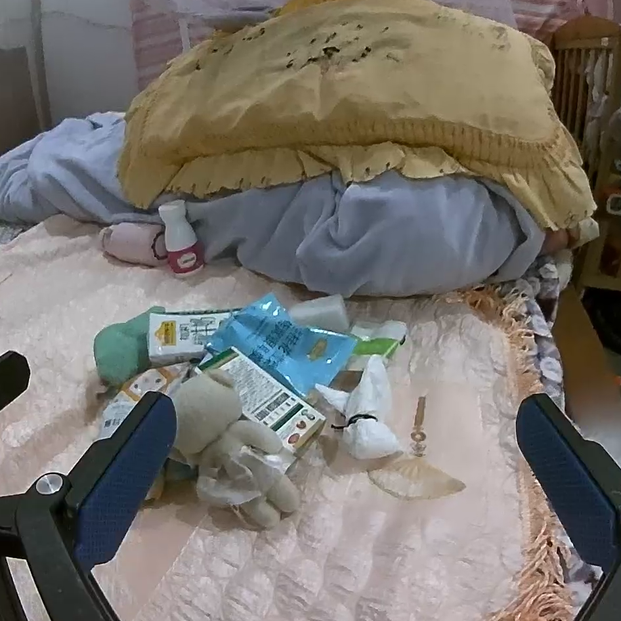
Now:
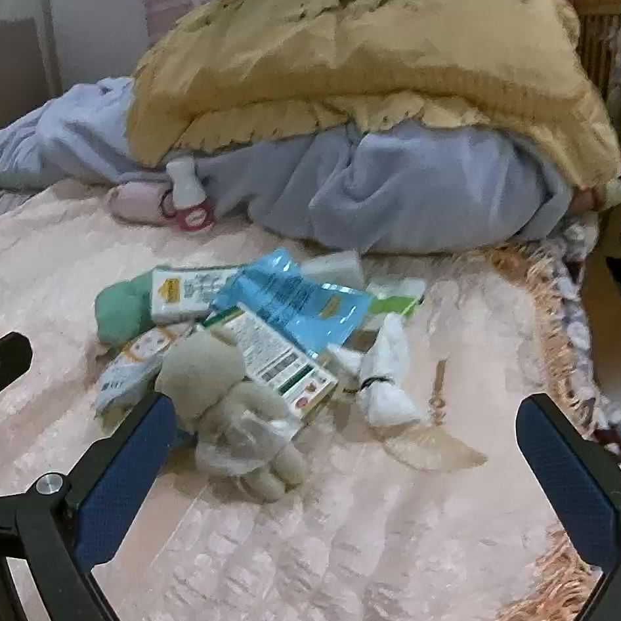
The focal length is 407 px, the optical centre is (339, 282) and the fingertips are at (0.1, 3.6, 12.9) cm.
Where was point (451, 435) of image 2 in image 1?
[431, 465]
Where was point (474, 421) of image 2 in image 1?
[453, 452]
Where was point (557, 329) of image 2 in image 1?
[530, 365]
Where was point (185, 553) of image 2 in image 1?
[189, 576]
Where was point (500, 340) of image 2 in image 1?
[476, 376]
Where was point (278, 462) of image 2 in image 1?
[273, 492]
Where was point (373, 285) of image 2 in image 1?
[357, 327]
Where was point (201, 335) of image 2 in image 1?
[199, 377]
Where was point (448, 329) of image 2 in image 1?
[428, 367]
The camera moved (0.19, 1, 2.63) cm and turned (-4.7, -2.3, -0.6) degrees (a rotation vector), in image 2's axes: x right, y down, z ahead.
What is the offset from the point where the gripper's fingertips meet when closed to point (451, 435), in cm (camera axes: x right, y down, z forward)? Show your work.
Match in image 1: (431, 465)
Lens distortion: too large to triangulate
Depth by eye ≈ 26.0 cm
Right of the camera ≈ 7.7 cm
Down from the camera ≈ 10.6 cm
From the fingertips = (right, down, depth) - fingertips = (7.7, 10.6, 26.0) - (0.1, 3.6, 12.9) = (7.6, 7.0, 13.1) cm
Is that point where the fingertips would close? no
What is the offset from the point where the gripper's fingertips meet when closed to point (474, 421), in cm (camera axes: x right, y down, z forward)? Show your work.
Match in image 1: (453, 452)
Lens distortion: too large to triangulate
Depth by eye ≈ 26.5 cm
Right of the camera ≈ 9.6 cm
Down from the camera ≈ 9.8 cm
From the fingertips = (right, down, depth) - fingertips = (9.6, 9.8, 26.5) - (0.1, 3.6, 12.9) = (9.5, 6.2, 13.6) cm
Is that point where the fingertips would close? no
